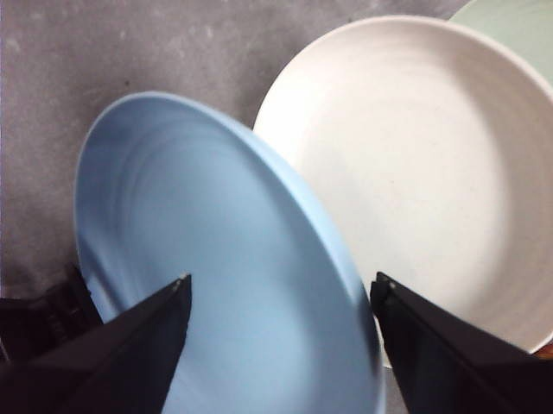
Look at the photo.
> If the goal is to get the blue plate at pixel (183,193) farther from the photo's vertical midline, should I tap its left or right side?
right
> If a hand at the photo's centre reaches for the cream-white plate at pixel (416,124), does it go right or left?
right
